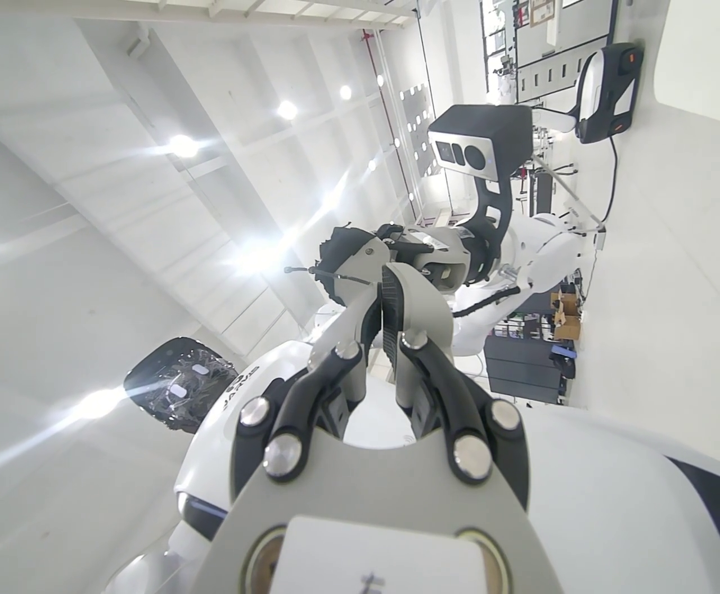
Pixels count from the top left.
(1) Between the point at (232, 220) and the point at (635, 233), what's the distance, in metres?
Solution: The distance is about 5.49m.
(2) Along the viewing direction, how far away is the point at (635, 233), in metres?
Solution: The depth is 2.05m.
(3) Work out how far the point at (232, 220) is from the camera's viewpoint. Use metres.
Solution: Around 4.59m.
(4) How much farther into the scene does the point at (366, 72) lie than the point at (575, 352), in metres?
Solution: That's about 2.28m.
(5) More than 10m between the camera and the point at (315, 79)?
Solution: no
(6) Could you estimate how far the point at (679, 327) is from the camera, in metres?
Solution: Somewhere near 1.52m.
